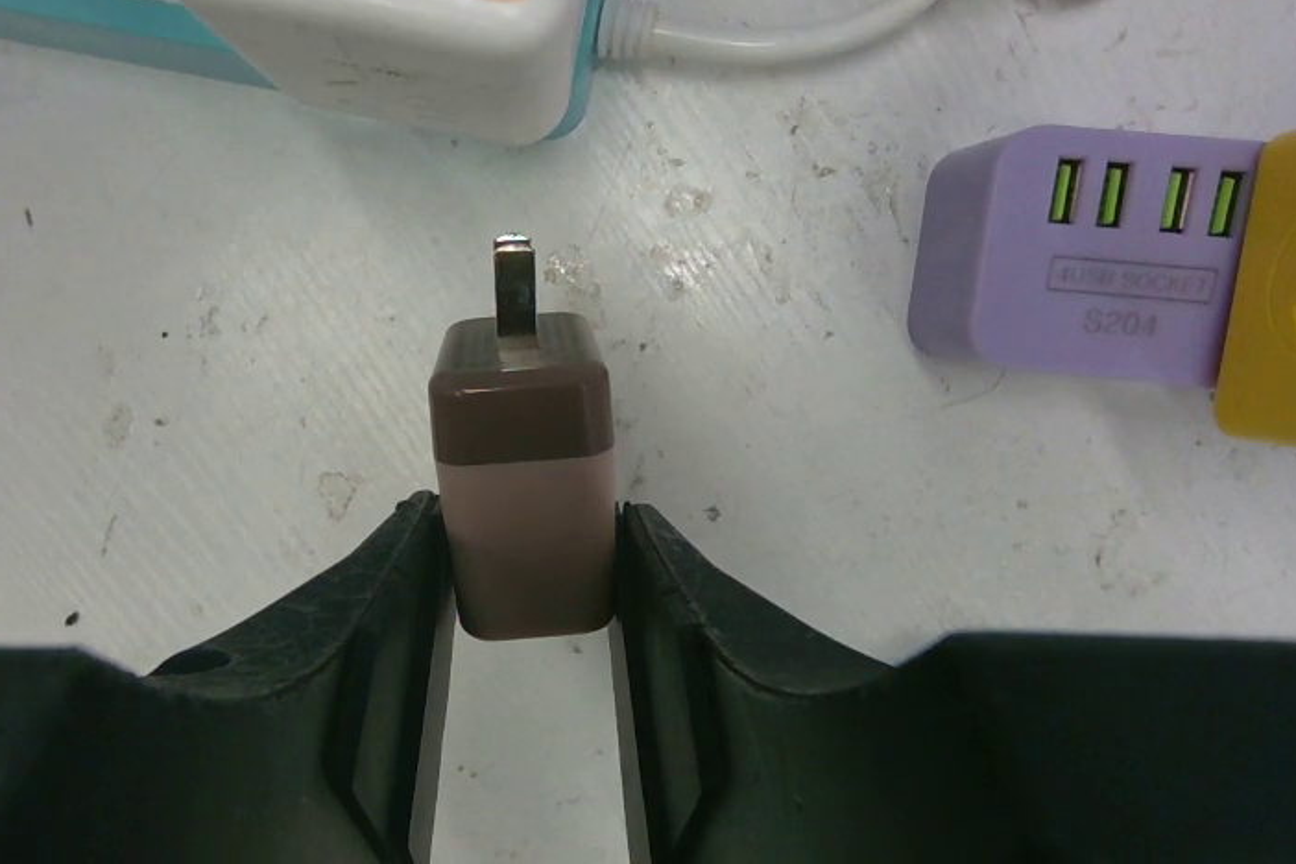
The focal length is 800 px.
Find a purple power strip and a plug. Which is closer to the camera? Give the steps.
Purple power strip: pixel (1079, 264), depth ≈ 15.8 cm
Plug: pixel (517, 384), depth ≈ 11.3 cm
Compare the depths: 11.3 < 15.8
Closer: plug
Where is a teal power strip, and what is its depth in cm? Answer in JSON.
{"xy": [115, 19], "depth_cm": 16.1}
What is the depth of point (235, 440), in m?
0.20
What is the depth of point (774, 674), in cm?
7.0
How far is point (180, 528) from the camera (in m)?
0.21
